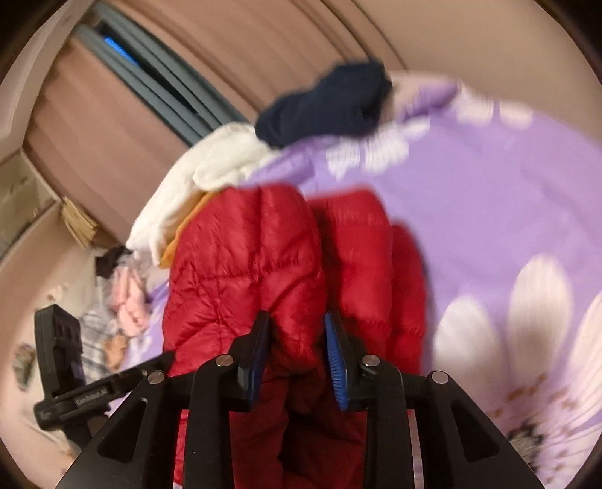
Between the surface at (x=256, y=294) and the surface at (x=456, y=192), the one closer to the camera is the surface at (x=256, y=294).
In camera coordinates, the surface at (x=130, y=255) has a depth of 122.7 centimetres.
The segment joining the surface at (x=130, y=255) and the surface at (x=281, y=380) has a length of 157.6 centimetres.
Depth-wise, of the surface at (x=173, y=81) and the surface at (x=214, y=323), the nearer is the surface at (x=214, y=323).
The surface at (x=274, y=88) sits 90.6 centimetres from the camera.
Looking through the camera, the surface at (x=281, y=380) is about 10.6 centimetres away.
The direct distance between the surface at (x=256, y=294) and the surface at (x=214, y=323) works out to 3.2 centimetres.
The estimated distance from the surface at (x=173, y=81) to the surface at (x=456, y=192) is 129.0 centimetres.
